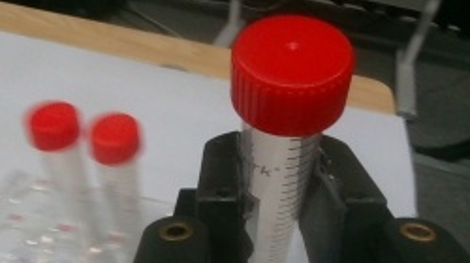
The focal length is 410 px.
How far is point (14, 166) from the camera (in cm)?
30.9
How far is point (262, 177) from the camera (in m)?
0.076
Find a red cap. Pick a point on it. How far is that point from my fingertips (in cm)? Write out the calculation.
Where the fingertips would meet: pixel (264, 169), depth ≈ 11.2 cm
Red cap: pixel (292, 51), depth ≈ 6.0 cm
Ahead = object depth - fingertip depth = 6.0 - 11.2 = -5.2 cm
Right of the fingertips ≈ 0.0 cm
Down from the fingertips ≈ -2.0 cm
Distance = sqrt(ahead^2 + right^2 + down^2) = sqrt((-5.2)^2 + 0.0^2 + (-2.0)^2) = 5.6 cm
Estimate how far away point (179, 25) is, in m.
1.786
